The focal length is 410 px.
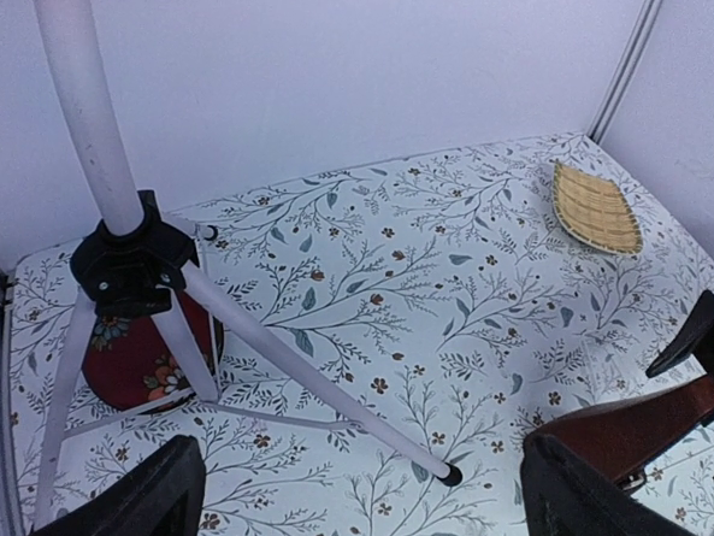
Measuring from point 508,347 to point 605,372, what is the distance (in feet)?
0.442

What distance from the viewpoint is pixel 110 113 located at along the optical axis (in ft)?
0.410

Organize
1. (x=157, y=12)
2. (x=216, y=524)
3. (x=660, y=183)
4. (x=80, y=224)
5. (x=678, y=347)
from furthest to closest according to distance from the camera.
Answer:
(x=660, y=183) → (x=80, y=224) → (x=157, y=12) → (x=216, y=524) → (x=678, y=347)

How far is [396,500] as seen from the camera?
1.077 ft

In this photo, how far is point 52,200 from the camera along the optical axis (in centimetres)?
41.1

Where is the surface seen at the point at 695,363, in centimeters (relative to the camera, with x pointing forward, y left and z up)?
(44.5, -48.9, -14.3)

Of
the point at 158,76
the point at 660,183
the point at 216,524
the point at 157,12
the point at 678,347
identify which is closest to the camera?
the point at 678,347

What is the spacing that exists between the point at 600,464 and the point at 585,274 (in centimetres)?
33.6

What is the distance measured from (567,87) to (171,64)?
27.65 inches

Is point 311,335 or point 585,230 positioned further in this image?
point 585,230

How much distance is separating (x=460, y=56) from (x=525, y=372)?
0.442 metres

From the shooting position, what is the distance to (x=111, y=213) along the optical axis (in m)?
0.152

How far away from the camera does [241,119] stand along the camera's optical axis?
47.0cm

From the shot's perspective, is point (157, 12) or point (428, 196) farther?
point (428, 196)

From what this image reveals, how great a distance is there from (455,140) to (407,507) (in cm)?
56.8

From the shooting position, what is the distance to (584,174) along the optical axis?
65.3 centimetres

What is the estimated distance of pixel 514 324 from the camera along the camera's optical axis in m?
0.463

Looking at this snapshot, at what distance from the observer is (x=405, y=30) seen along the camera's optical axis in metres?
0.466

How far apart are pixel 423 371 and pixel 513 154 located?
47.9 centimetres

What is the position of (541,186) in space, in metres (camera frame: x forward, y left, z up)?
(0.648, -0.317, 0.139)

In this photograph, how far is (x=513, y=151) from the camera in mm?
707

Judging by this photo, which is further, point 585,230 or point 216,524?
point 585,230

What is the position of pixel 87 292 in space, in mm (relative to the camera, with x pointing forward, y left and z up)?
(163, 125, -12)
